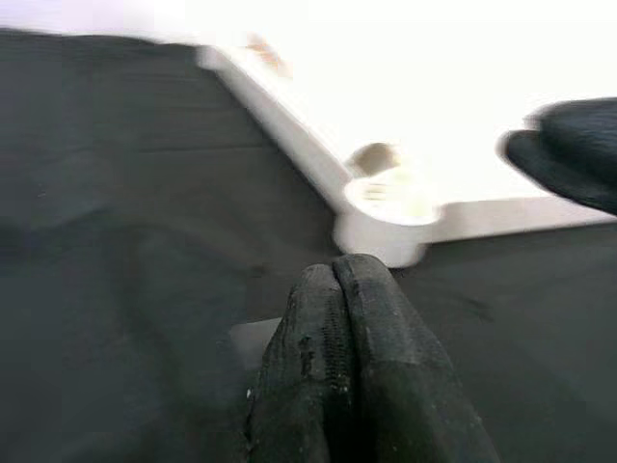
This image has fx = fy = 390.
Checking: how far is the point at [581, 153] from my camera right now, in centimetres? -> 13
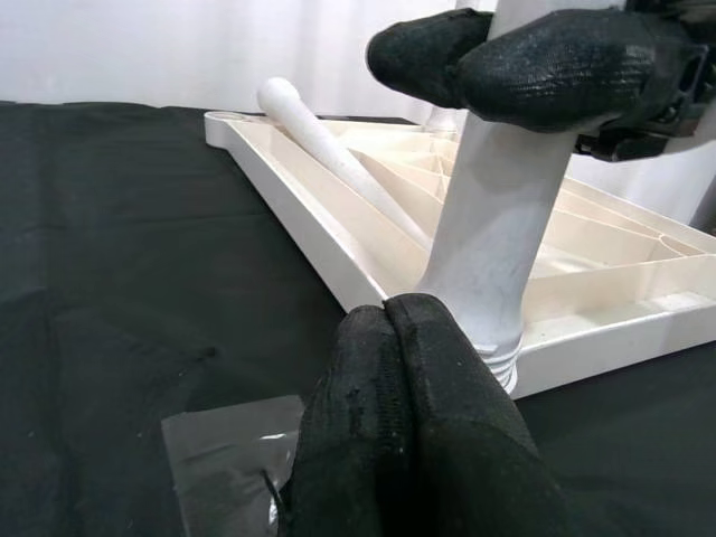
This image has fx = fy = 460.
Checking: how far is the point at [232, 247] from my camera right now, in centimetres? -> 34
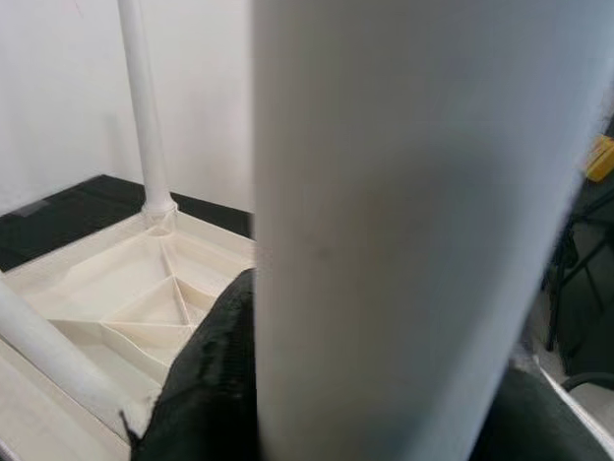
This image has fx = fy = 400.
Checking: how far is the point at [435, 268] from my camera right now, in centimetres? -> 6
